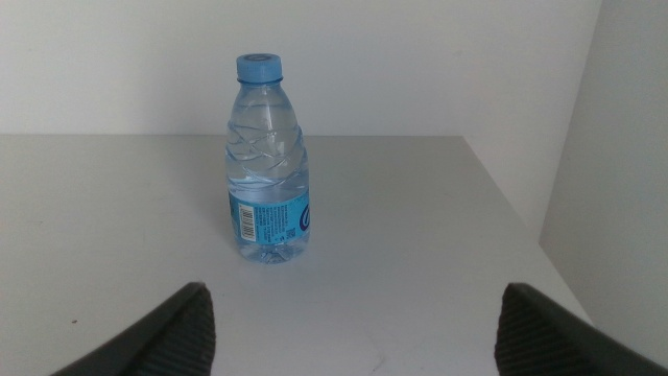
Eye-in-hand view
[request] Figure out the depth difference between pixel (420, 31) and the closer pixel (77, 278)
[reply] 21.4 centimetres
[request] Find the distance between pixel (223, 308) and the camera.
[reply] 36.3 centimetres
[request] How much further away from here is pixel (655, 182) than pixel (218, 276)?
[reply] 11.3 centimetres
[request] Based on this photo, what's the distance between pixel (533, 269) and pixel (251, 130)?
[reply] 27.2 centimetres
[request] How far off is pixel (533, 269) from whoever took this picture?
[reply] 41.7 centimetres
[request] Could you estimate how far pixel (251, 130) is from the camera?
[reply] 34.9 centimetres
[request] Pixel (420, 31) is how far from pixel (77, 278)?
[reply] 47.0 centimetres
